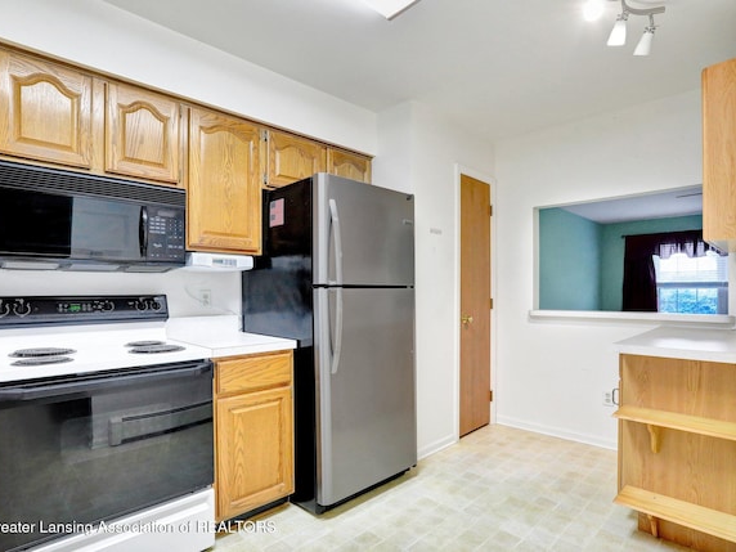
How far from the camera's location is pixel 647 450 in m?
2.05

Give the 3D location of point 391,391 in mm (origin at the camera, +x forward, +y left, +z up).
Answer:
(2513, -139, -688)

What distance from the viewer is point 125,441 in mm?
1669

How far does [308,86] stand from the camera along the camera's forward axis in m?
2.71

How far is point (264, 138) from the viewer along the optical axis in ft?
8.24

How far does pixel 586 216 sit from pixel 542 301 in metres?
1.60

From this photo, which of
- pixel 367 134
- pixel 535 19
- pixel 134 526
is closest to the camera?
pixel 134 526

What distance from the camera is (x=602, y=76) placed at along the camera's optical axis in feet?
8.60

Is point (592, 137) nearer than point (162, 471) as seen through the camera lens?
No

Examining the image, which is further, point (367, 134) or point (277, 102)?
point (367, 134)

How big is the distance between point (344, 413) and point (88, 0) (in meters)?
2.28

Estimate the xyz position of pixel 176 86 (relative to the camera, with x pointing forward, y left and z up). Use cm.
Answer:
(211, 97, 96)

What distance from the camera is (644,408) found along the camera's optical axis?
2.05 meters

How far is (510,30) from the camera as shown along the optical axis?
6.96ft

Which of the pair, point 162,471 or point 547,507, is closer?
point 162,471

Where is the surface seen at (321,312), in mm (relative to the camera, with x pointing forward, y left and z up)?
(2171, 244, -186)

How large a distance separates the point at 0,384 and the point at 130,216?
90 cm

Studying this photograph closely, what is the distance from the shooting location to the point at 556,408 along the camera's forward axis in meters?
3.44

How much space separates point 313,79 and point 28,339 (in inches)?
81.5

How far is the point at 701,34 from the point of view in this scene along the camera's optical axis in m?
2.18

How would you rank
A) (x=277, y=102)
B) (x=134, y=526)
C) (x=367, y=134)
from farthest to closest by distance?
(x=367, y=134) → (x=277, y=102) → (x=134, y=526)

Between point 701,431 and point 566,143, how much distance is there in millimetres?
2376

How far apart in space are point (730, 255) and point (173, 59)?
3.43 meters
